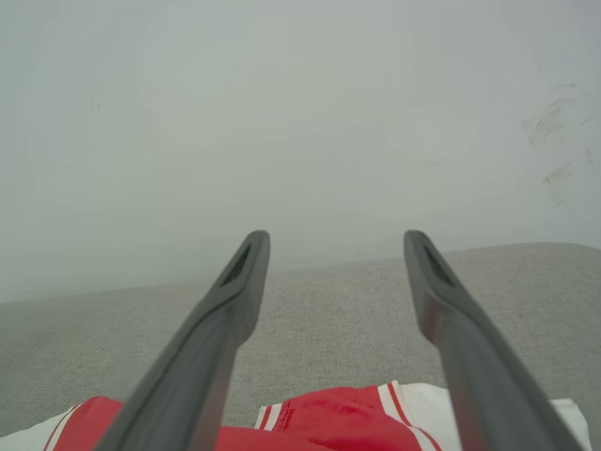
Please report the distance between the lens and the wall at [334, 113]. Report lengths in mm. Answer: 542 millimetres, roughly.
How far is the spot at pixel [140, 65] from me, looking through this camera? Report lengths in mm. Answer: Its depth is about 553 millimetres.
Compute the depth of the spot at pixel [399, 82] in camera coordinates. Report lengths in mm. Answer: The camera is 510 millimetres from the spot at pixel [399, 82].
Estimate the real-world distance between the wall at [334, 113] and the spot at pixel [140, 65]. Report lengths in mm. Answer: It comes to 318 millimetres.
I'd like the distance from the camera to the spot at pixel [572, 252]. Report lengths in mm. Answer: The spot at pixel [572, 252] sits about 385 millimetres away.
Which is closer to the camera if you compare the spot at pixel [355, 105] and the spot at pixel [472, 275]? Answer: The spot at pixel [472, 275] is closer to the camera.
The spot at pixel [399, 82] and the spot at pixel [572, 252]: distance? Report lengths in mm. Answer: I'd say 340 millimetres.
